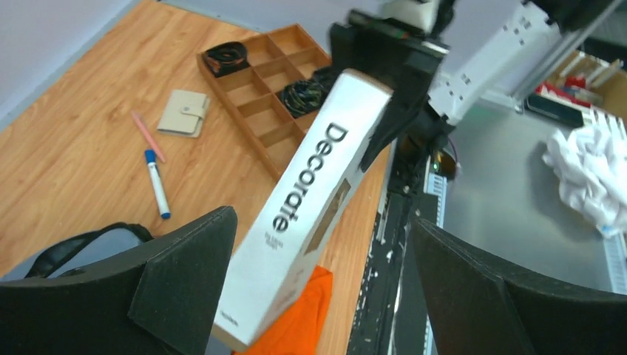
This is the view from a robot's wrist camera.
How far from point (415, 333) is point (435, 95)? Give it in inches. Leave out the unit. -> 15.5
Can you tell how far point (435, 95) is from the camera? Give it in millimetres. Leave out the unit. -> 538
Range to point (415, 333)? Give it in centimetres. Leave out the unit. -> 50.7
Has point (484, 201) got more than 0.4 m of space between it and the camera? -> Yep.
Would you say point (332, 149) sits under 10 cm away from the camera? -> Nope.
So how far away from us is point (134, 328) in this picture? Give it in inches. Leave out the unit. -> 3.2
